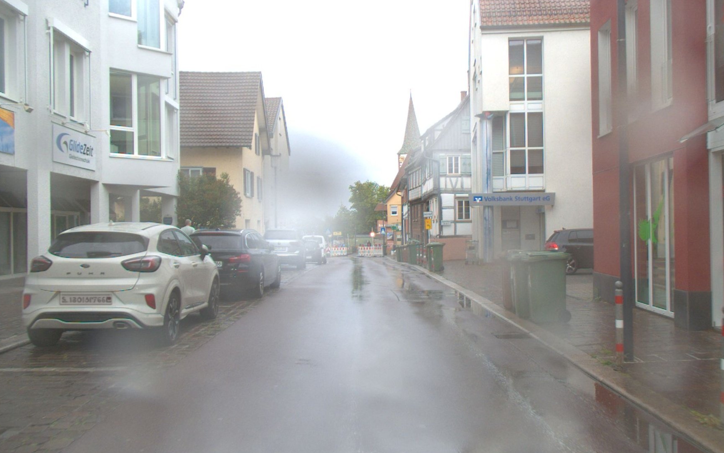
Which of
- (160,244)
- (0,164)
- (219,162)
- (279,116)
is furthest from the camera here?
(279,116)

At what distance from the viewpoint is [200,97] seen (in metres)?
41.7

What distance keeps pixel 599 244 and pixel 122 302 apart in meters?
9.49

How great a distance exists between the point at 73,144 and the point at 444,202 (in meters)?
26.8

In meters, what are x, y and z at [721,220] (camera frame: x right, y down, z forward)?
(5.01, -0.08, 9.24)

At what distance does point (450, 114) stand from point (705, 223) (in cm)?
4117

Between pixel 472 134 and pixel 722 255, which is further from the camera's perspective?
pixel 472 134

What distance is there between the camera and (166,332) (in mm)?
8406

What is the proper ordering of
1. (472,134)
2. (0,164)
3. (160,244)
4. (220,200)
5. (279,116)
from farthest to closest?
(279,116)
(472,134)
(220,200)
(0,164)
(160,244)

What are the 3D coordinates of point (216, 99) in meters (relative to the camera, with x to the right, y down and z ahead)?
(-8.92, -7.47, 41.66)

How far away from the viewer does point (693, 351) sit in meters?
7.84

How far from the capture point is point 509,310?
41.0 feet

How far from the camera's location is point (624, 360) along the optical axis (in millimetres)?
7089

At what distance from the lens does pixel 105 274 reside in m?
8.17

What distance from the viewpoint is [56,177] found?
19.5m

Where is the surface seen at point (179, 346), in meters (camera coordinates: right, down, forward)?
(-2.22, 1.40, 8.28)

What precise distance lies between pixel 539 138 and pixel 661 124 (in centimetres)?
1754

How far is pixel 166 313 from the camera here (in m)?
8.39

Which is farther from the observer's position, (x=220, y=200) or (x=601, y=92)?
(x=220, y=200)

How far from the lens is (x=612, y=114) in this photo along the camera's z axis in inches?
518

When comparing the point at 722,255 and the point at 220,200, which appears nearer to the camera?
the point at 722,255

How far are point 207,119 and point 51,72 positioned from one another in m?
22.2

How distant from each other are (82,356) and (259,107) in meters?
38.5
